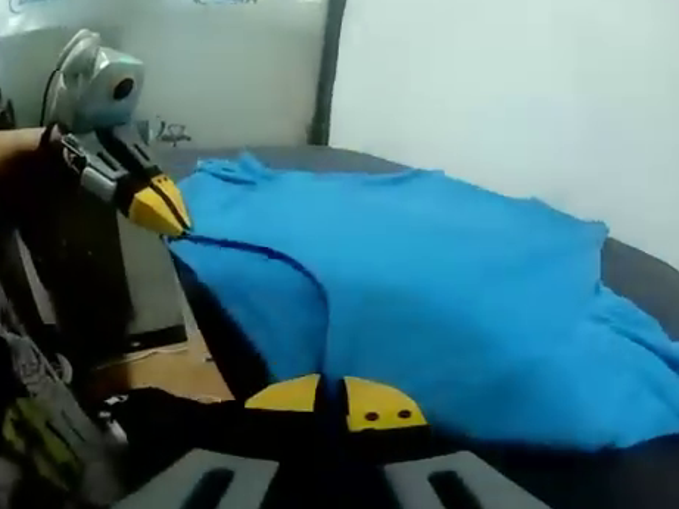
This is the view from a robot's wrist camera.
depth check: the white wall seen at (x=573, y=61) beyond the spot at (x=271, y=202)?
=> yes
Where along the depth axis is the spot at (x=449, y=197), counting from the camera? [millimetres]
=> I'd estimate 471 mm.
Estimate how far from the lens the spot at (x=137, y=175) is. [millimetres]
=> The spot at (x=137, y=175) sits about 222 mm away.
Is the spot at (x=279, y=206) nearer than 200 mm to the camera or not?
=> no
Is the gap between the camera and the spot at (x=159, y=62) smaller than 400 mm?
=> no
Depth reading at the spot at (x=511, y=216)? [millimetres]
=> Somewhere near 411 mm.
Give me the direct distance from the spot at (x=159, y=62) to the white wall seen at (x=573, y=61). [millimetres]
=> Around 1136 mm, point to point.
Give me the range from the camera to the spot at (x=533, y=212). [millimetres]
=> Roughly 455 mm from the viewpoint.
